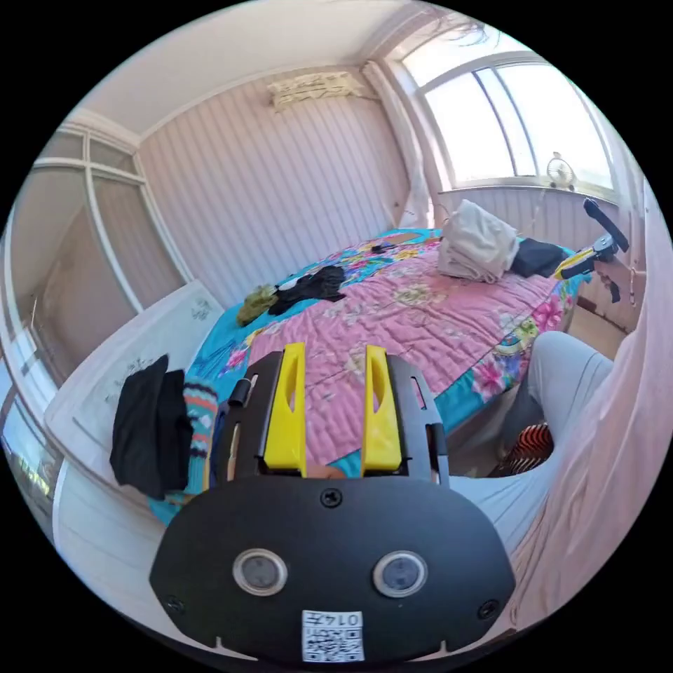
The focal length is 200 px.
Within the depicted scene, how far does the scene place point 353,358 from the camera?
0.691 m

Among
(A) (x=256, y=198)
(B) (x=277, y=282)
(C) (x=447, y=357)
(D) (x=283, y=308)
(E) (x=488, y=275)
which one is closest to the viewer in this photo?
(C) (x=447, y=357)

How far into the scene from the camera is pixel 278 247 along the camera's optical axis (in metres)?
2.136

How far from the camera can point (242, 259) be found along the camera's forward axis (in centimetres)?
205.1

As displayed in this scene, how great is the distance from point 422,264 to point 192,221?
239.5 cm

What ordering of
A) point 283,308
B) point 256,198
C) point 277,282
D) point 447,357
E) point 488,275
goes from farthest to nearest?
point 277,282 → point 256,198 → point 283,308 → point 488,275 → point 447,357

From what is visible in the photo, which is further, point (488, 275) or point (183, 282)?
point (183, 282)

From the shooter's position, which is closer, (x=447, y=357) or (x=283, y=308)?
(x=447, y=357)

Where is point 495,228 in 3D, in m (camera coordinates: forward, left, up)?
(0.651, -0.729, 0.537)

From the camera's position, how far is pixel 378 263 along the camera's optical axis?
1438 millimetres

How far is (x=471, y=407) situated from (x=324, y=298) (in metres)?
1.014

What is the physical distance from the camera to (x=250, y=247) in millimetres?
2021

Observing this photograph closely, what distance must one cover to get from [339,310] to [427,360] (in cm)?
57.7

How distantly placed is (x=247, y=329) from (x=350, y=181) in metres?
2.135

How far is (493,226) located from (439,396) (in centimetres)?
85.0

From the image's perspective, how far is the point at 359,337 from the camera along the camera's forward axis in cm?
77.9

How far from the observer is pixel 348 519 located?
4.0 centimetres

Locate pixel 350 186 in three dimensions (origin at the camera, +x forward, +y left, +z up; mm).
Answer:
(1988, -139, 1944)

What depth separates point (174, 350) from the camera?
113.5 centimetres

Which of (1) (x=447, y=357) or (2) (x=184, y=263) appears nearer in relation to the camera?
(1) (x=447, y=357)

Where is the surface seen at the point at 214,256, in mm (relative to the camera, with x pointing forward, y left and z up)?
(1903, 1446, 1014)

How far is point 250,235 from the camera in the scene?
194.3 cm

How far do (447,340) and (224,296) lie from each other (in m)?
2.465
